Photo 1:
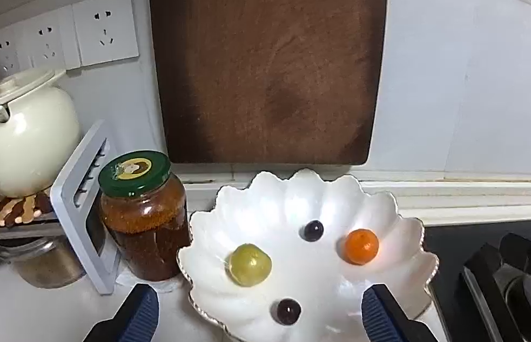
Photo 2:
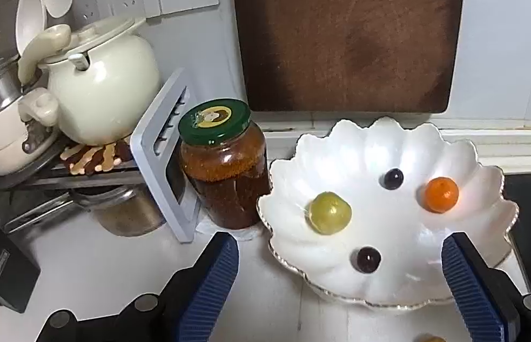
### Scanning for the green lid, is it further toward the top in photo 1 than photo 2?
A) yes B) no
B

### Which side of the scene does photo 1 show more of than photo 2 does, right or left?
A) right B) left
A

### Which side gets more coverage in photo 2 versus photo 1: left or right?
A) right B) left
B

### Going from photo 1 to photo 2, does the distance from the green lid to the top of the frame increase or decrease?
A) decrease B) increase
A

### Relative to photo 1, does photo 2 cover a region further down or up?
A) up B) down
B

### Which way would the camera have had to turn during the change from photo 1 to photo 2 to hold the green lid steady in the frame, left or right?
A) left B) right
B

